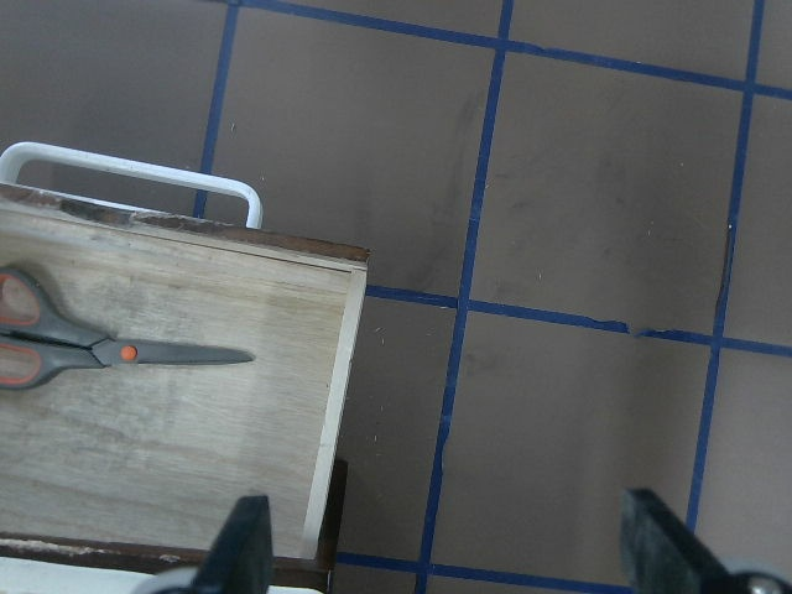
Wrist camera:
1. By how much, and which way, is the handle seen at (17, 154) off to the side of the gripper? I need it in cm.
left 25.2 cm
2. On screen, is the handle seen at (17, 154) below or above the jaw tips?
above
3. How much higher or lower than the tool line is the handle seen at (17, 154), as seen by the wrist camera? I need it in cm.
up 12.7 cm
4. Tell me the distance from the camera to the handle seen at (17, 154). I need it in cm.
35.8 cm
